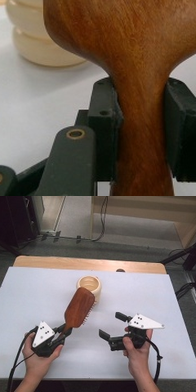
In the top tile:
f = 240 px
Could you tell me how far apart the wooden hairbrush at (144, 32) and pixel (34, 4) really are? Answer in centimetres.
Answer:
roughly 17.4 cm
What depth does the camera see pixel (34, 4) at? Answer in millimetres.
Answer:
About 224 mm from the camera.
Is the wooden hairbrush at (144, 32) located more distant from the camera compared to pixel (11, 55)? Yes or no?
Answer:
no
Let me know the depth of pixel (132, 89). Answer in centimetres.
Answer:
I'd say 8.0 cm.
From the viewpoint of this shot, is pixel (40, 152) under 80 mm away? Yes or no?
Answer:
no
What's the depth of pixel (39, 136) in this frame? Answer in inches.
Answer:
It's 7.7 in away.
